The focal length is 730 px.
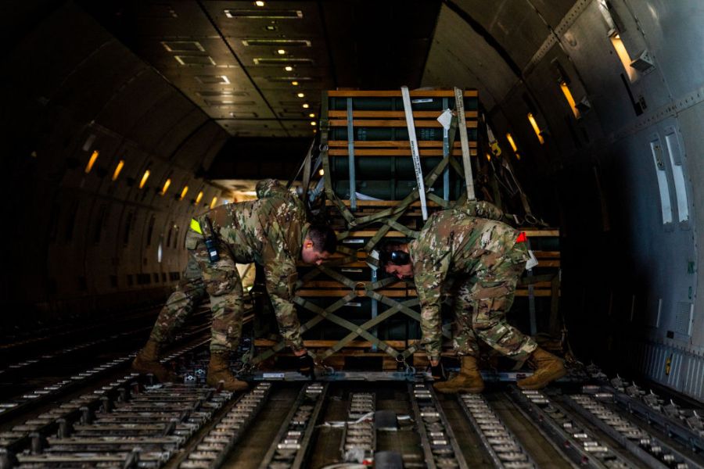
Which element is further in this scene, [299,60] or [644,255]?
[299,60]

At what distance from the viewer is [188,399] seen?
6.19 m

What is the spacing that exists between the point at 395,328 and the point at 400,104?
2.40 metres

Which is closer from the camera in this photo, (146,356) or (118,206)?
(146,356)

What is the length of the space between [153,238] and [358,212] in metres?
13.9

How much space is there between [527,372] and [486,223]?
61.8 inches

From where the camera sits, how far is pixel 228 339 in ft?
22.3

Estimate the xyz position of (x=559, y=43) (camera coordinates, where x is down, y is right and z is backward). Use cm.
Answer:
(-225, 244, -864)

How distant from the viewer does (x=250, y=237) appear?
6781mm

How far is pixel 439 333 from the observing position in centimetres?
646

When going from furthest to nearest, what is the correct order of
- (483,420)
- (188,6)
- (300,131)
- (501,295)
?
1. (300,131)
2. (188,6)
3. (501,295)
4. (483,420)

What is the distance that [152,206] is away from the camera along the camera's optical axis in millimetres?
19500

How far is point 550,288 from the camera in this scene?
7.54 metres

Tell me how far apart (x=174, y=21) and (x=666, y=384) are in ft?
29.0

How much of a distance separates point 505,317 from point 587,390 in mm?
1158

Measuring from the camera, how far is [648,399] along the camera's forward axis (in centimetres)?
600

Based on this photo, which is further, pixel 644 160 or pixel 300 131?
pixel 300 131

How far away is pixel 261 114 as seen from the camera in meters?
19.2

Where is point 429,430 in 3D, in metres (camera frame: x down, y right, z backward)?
(1.39, 0.55, -5.21)

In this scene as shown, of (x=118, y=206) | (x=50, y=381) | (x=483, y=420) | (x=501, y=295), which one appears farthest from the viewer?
(x=118, y=206)

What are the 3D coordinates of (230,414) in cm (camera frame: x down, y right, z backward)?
(138, -93, -564)

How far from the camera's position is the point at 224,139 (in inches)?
879

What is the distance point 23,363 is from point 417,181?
5.40 m
